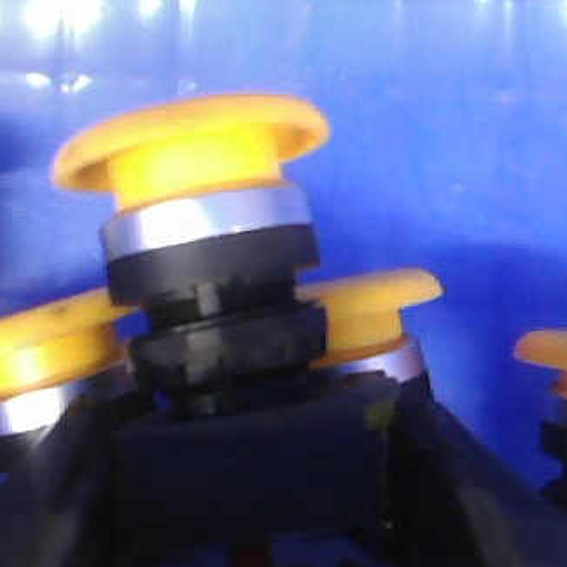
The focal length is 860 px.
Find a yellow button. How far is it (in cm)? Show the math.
Position in the image: (224, 142)
Edge pixels: (52, 172), (328, 125)
Span in the image = √((328 − 52)² + (172 − 125)²) = 280 px
Actual span ≈ 4.0 cm
Distance from the camera = focal length × actual span / span in the image = 860 × 4.0 / 280 = 12.3 cm
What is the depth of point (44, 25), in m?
0.17
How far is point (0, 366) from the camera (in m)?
0.13
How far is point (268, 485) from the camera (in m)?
0.10
